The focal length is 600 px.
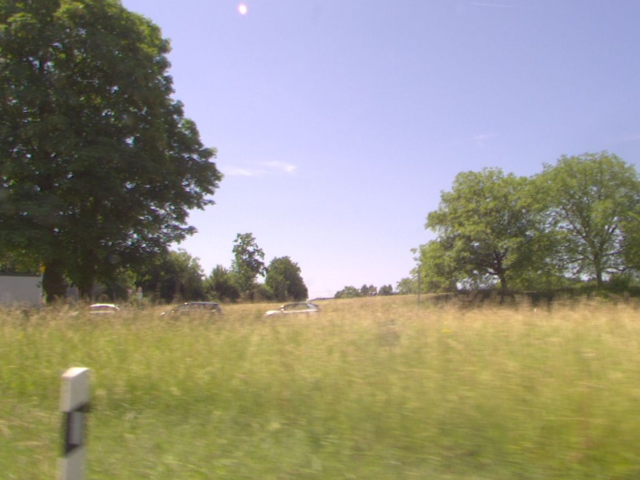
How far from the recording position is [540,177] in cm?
5925

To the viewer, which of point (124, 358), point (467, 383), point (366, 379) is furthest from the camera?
point (124, 358)

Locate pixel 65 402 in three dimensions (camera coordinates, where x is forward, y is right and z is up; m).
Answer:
(7.68, -3.16, -1.96)

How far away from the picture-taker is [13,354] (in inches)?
373

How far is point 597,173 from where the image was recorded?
171 ft

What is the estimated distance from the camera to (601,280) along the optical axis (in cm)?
5595

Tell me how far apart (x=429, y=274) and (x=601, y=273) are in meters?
15.2

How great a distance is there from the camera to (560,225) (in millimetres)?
58526

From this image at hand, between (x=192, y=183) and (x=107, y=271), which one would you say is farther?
(x=192, y=183)

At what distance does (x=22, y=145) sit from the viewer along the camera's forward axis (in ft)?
67.1

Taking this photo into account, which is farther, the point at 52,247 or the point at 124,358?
the point at 52,247

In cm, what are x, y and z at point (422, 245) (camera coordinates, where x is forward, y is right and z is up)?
(6094, 1057, -56)

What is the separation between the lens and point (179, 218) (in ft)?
97.4

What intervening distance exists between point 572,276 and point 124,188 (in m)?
42.9

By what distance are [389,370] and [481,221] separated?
47.5m

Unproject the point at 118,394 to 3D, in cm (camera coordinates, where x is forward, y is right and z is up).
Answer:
(722, -237, -176)

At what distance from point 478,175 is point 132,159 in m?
39.3

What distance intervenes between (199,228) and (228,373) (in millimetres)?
22689

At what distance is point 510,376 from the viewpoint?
6291 millimetres

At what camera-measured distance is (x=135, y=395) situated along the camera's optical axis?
7256mm

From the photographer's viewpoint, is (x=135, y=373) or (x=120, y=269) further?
(x=120, y=269)

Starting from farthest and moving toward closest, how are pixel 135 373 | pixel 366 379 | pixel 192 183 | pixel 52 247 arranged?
pixel 192 183, pixel 52 247, pixel 135 373, pixel 366 379

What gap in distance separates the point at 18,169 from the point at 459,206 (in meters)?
40.2
